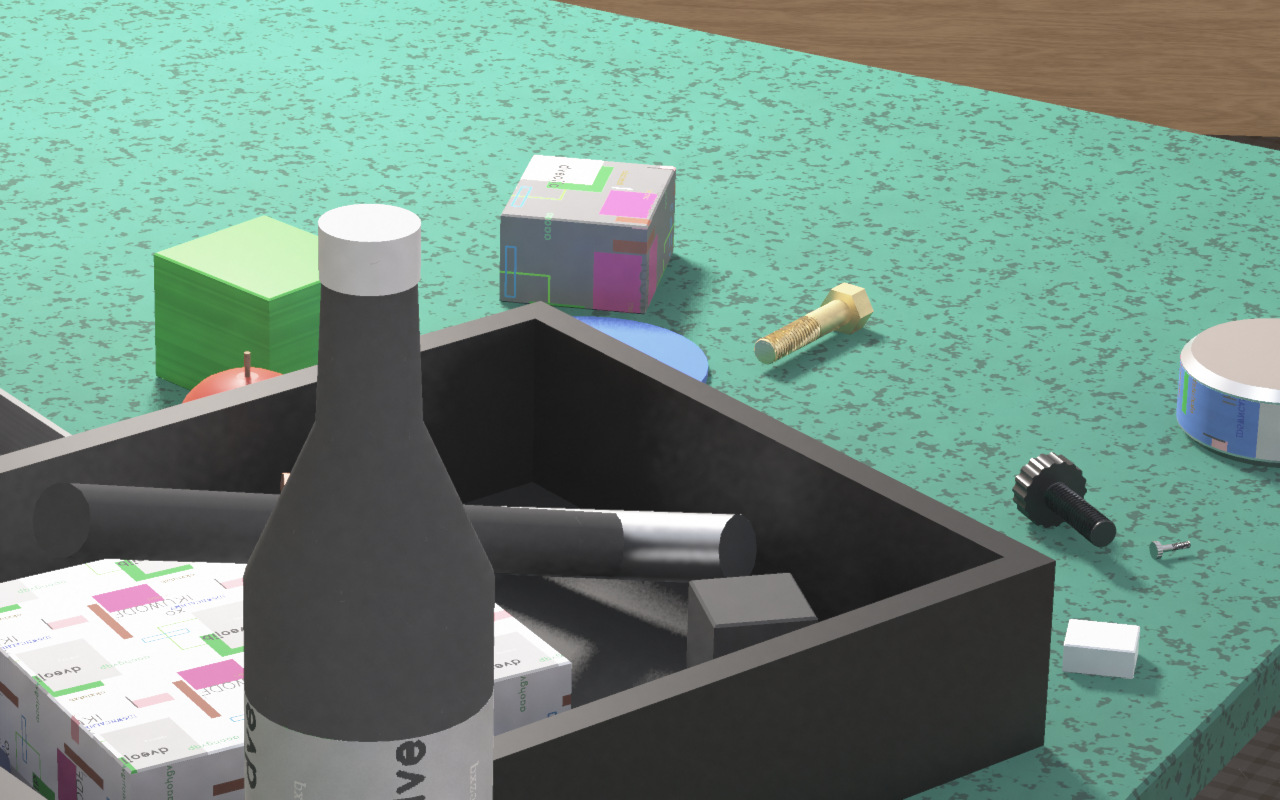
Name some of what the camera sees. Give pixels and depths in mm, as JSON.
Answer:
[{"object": "block", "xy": [1101, 649], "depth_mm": 1813}, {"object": "bolt", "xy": [1060, 498], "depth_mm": 1920}]

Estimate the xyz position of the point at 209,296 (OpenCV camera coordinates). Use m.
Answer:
(-0.180, -0.043, 2.013)

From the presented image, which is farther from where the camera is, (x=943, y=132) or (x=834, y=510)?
(x=943, y=132)

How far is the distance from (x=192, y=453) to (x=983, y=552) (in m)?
0.311

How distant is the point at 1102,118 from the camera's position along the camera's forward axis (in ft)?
7.782

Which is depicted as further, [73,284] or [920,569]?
[73,284]

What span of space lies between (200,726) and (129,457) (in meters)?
0.210

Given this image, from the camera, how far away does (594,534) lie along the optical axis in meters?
1.813

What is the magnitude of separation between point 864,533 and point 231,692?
0.269 metres

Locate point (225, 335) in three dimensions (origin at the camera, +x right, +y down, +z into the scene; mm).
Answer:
(-173, -27, 2013)

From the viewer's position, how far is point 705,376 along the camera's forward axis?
2.059 metres

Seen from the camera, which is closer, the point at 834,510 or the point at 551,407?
the point at 834,510

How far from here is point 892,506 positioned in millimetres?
1780

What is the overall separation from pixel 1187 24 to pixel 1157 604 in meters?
2.581

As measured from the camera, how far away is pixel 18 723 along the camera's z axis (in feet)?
5.519

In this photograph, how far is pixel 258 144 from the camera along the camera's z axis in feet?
7.583

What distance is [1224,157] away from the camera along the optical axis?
2.326 meters

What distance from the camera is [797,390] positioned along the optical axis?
2.057 metres
